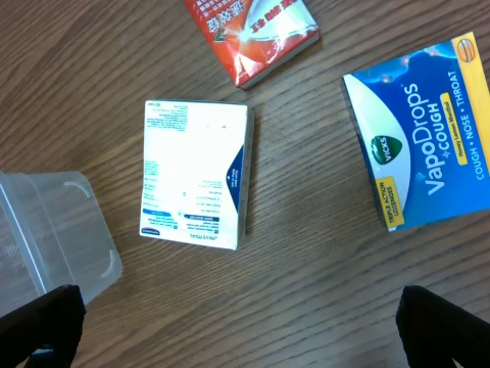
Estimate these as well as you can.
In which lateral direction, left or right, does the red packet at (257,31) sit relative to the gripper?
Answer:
right
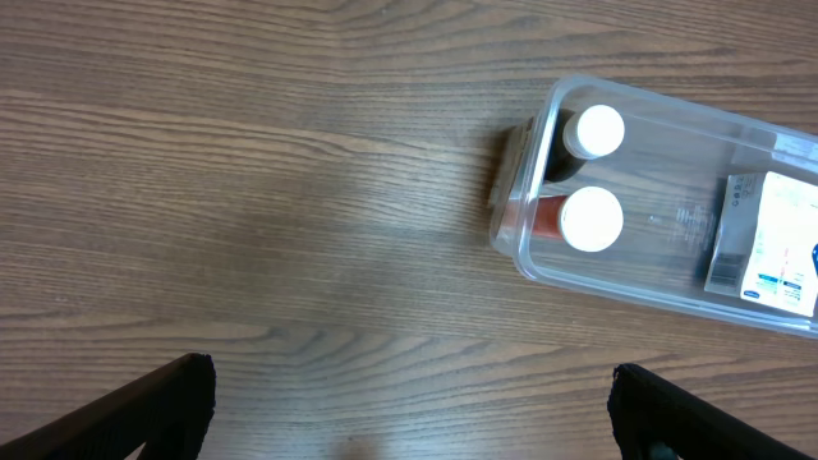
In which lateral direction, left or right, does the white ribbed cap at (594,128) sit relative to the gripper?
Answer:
right
